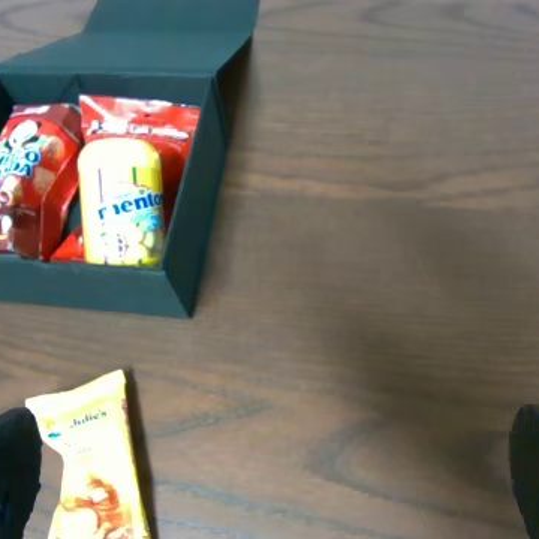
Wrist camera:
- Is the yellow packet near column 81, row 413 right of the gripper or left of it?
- Left
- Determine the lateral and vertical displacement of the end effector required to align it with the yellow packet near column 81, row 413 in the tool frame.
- 123 millimetres to the left; 148 millimetres down
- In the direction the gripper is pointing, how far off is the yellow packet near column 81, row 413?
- 176 millimetres
